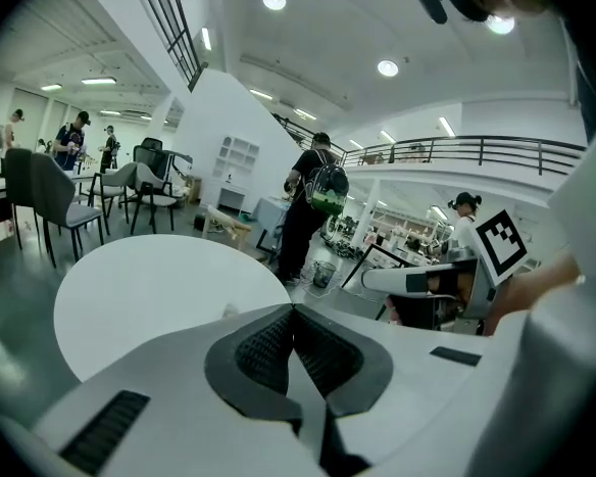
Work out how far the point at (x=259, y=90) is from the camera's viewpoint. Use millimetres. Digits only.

5887

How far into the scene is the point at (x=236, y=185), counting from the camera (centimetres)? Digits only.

380.3

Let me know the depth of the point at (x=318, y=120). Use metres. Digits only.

7.336

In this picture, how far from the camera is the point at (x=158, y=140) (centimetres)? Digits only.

152.4

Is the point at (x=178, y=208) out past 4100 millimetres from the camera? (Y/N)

N.

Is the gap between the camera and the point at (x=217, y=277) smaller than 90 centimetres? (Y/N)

Y.

